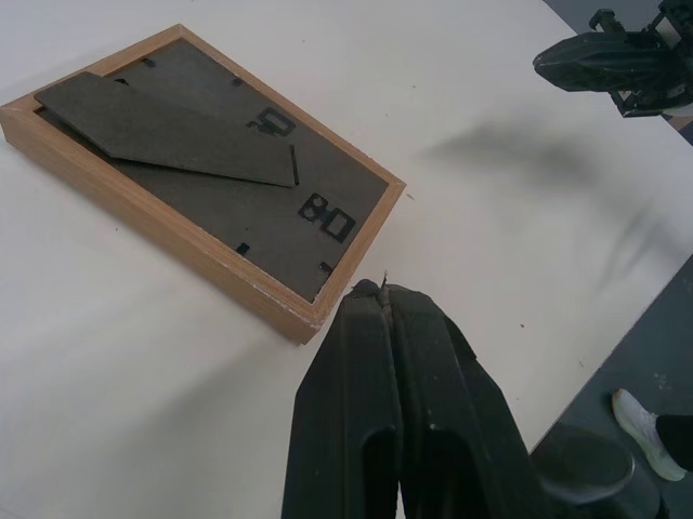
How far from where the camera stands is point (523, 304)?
0.274 m

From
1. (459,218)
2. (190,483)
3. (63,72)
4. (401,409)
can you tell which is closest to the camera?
(401,409)

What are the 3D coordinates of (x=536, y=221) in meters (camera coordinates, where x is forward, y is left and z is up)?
(0.325, -0.144, 0.030)

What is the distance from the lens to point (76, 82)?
0.606 ft

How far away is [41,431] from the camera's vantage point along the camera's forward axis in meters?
0.144

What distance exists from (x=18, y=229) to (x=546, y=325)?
11.22 inches

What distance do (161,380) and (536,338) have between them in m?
0.213

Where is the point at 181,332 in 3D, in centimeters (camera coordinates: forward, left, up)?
(17.8, 6.9, -3.0)

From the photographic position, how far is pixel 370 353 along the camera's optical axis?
0.068 metres

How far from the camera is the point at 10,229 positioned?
168mm

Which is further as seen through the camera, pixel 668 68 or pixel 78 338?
pixel 668 68

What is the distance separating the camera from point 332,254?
202 millimetres

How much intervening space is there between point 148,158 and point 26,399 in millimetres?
103

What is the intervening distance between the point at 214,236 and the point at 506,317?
0.587ft

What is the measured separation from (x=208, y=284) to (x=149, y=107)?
8.7cm

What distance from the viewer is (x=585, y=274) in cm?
31.8

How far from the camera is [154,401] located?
162mm

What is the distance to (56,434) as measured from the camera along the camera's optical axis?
5.70 inches

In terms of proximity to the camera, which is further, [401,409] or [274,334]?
[274,334]

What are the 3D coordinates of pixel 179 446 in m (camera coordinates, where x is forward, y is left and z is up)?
(0.158, 0.063, -0.070)

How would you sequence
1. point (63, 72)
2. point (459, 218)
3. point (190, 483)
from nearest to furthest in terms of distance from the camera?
point (190, 483) < point (63, 72) < point (459, 218)

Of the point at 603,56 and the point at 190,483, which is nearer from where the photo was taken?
the point at 190,483

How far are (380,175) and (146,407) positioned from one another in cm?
16.2
